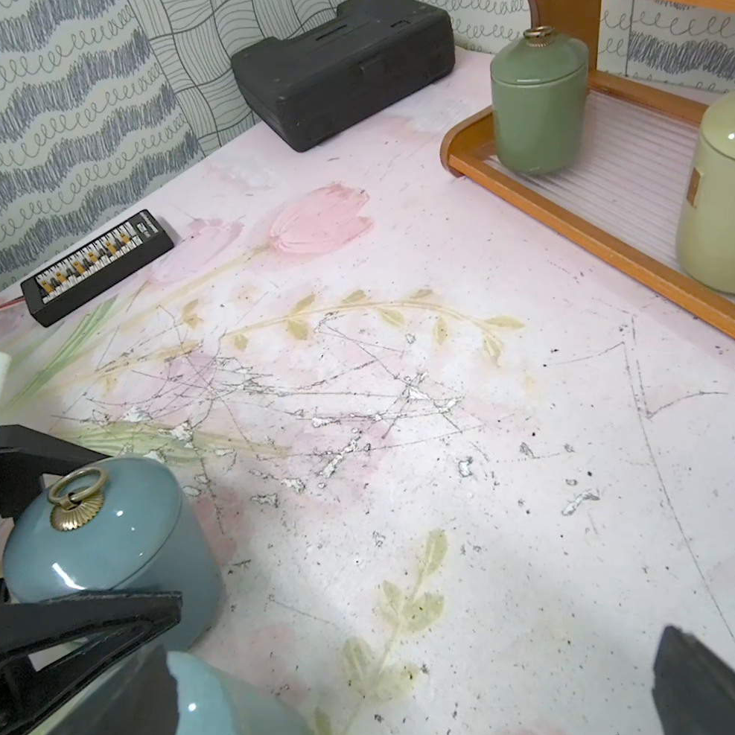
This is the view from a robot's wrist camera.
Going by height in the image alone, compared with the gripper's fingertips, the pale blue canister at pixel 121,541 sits higher.
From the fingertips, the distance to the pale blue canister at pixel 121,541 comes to 7.1 in.
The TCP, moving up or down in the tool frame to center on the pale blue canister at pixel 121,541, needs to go 2.8 in down.
